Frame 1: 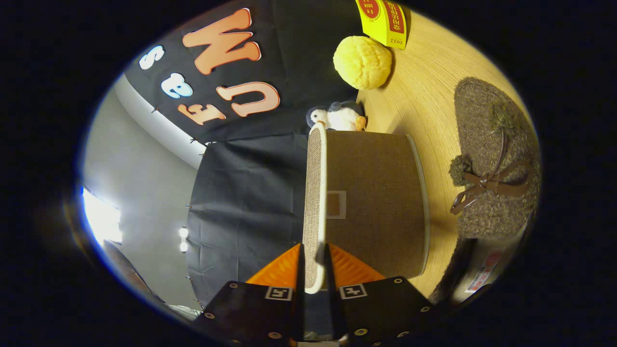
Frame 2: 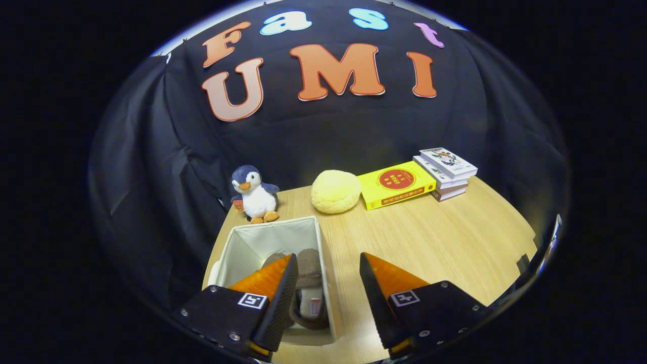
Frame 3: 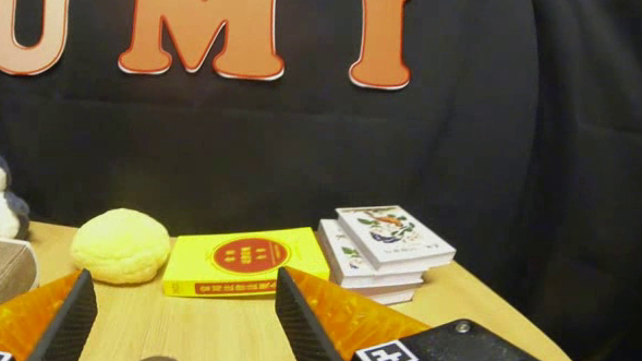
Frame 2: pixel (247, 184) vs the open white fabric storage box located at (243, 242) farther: pixel (247, 184)
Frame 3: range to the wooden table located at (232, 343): 0.44 m
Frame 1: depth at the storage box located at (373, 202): 0.19 m
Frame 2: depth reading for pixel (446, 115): 0.61 m
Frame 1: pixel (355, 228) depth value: 0.17 m
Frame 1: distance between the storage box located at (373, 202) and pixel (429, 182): 0.10 m
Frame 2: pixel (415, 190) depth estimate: 0.50 m
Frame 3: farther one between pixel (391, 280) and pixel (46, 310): pixel (391, 280)
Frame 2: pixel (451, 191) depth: 0.48 m
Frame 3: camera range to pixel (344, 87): 0.76 m
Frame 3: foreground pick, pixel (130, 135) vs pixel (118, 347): pixel (118, 347)
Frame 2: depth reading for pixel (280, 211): 0.57 m
